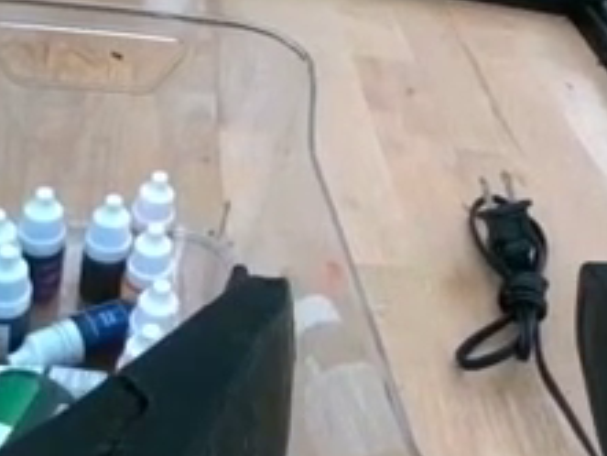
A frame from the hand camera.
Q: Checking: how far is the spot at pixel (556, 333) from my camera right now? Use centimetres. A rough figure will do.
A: 41 cm
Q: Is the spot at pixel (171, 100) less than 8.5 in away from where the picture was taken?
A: No
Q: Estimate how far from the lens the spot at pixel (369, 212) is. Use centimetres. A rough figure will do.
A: 45 cm
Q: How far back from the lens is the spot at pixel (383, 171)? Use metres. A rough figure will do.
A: 0.48 m
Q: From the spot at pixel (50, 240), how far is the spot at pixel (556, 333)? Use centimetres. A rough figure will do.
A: 23 cm
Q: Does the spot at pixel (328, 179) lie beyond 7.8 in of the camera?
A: Yes
